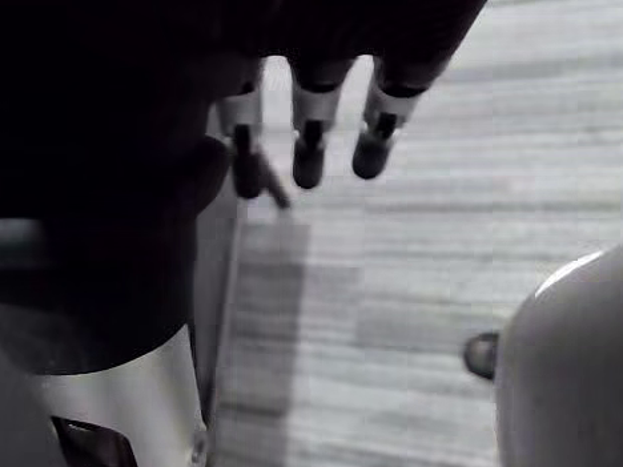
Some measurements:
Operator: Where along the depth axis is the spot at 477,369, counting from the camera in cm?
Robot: 51.5
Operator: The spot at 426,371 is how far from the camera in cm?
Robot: 54.3
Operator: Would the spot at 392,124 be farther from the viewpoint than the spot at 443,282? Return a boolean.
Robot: false
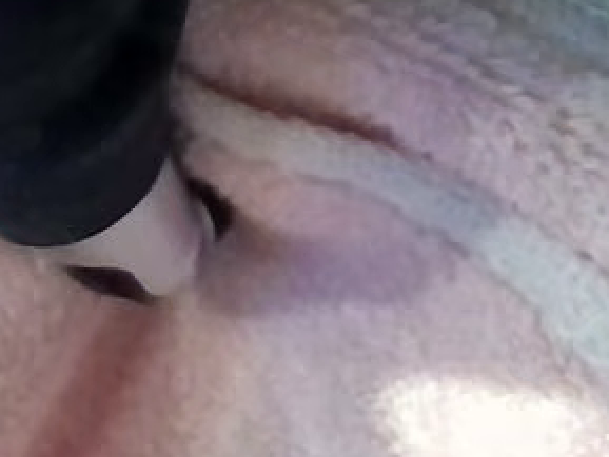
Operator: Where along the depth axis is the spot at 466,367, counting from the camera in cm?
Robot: 9.0
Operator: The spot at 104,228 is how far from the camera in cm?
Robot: 7.6
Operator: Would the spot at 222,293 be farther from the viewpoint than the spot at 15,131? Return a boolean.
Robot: true
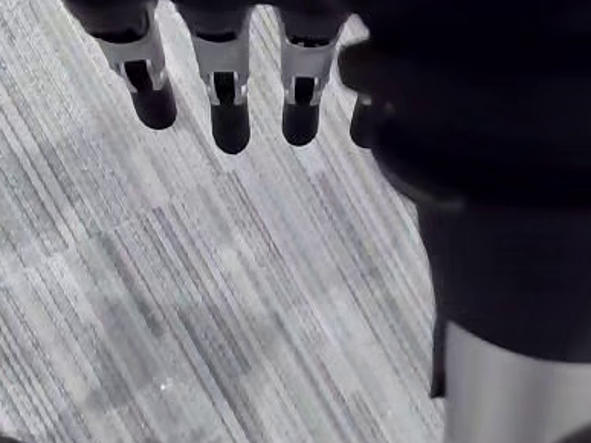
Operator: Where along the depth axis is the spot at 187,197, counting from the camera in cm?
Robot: 57.5
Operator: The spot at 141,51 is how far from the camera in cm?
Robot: 14.1
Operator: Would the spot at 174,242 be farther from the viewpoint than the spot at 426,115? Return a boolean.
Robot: true
